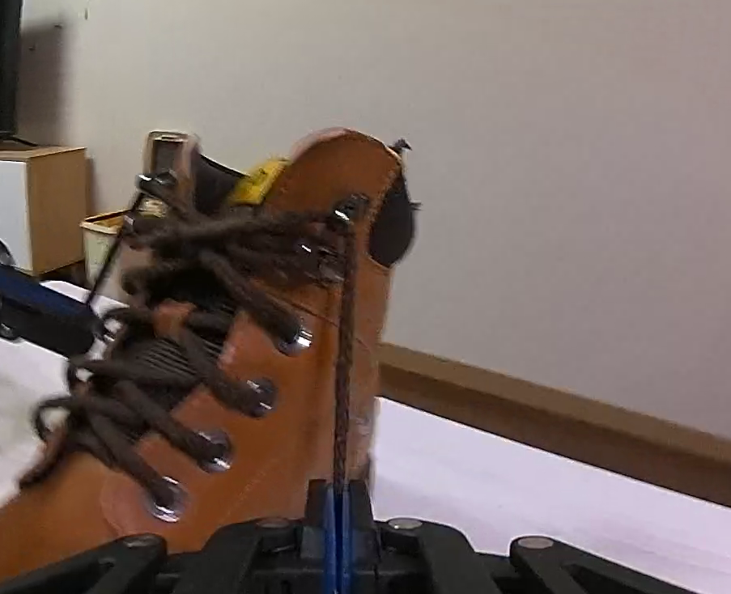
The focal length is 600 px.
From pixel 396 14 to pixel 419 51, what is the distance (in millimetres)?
146

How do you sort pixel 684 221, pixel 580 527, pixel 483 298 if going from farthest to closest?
1. pixel 483 298
2. pixel 684 221
3. pixel 580 527

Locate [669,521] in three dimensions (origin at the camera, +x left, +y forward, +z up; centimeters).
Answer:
(-18.6, 31.2, -13.1)

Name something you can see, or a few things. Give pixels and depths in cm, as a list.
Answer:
- white table [614, 523]: 30.9 cm

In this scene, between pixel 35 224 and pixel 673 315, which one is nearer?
pixel 673 315

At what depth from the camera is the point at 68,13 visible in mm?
2314

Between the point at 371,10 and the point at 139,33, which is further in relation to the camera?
the point at 139,33

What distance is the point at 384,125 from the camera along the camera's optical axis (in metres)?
1.878

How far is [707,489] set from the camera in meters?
1.519

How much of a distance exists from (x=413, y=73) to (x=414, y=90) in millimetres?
55

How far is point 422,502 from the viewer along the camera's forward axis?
1.038 feet

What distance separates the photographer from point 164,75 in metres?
2.188

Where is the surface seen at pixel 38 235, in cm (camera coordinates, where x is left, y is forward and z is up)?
(136.7, 226.6, 27.9)

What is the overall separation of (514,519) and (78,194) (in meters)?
2.600

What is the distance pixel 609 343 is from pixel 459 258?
1.779ft

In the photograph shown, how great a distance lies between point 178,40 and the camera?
2118mm

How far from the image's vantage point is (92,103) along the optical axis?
2380 mm

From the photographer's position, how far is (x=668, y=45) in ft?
4.712
